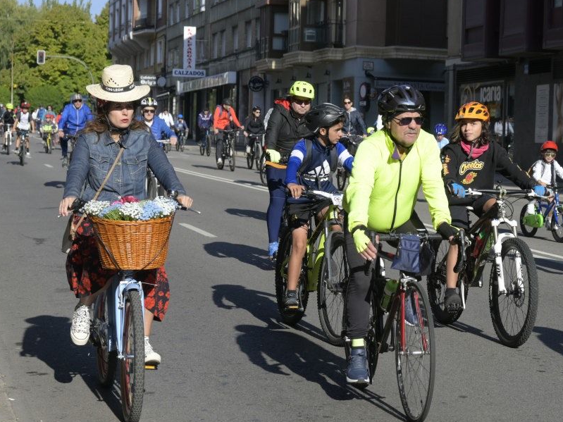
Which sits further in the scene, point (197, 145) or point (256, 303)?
point (197, 145)

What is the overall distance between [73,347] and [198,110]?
66718mm

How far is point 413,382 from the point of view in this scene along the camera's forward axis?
590 cm

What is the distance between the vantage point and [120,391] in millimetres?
6211

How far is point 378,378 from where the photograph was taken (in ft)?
23.3

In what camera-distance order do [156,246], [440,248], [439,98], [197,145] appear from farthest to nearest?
[197,145] > [439,98] > [440,248] > [156,246]

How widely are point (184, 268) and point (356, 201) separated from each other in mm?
6586

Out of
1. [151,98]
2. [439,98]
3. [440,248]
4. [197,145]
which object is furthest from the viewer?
[197,145]

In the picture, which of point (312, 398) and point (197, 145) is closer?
point (312, 398)

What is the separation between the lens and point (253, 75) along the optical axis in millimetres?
61266

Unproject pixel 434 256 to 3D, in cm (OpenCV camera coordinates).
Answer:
(76, 23, 595)

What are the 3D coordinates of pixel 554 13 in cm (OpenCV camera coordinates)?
(756, -546, 3292)

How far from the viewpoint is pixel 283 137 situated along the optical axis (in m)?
10.9

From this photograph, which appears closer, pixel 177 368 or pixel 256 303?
pixel 177 368

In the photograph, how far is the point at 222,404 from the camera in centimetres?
648

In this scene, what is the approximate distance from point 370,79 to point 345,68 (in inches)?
70.1

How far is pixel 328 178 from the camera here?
9111 mm

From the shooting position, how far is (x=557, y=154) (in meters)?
33.7

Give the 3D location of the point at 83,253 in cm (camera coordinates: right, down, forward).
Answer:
(-107, 23, 650)

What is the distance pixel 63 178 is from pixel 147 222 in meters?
21.9

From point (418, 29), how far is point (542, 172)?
33704 millimetres

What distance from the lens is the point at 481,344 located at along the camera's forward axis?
27.0 feet

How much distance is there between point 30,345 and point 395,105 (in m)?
3.44
